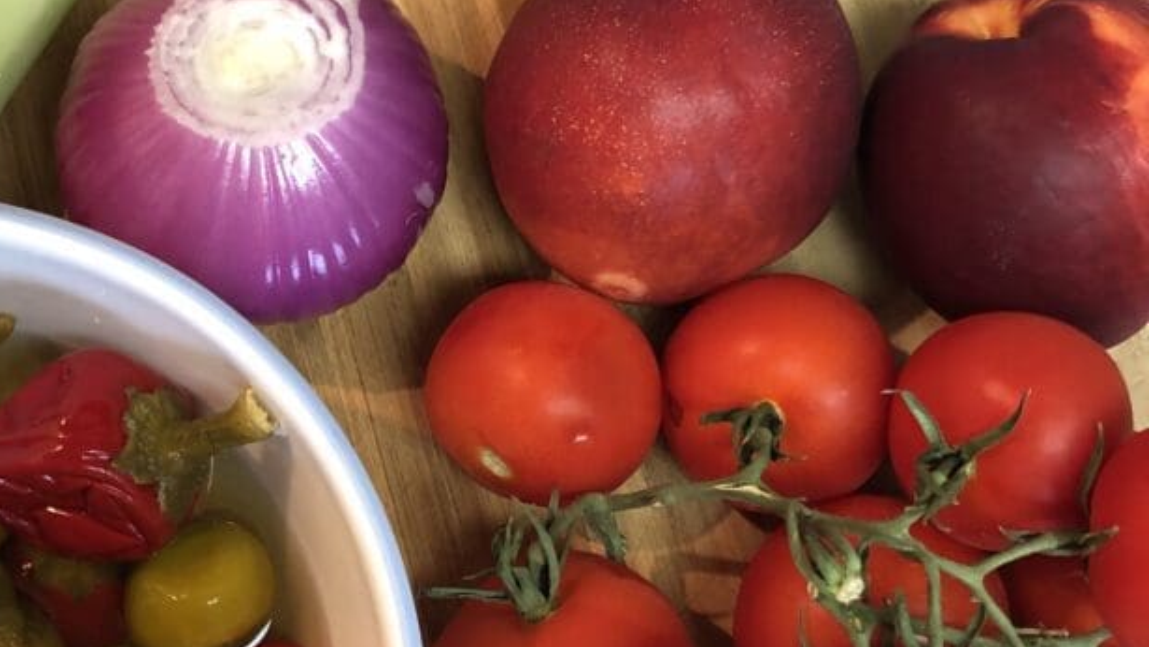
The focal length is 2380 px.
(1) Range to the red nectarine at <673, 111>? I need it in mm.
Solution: About 441mm from the camera.
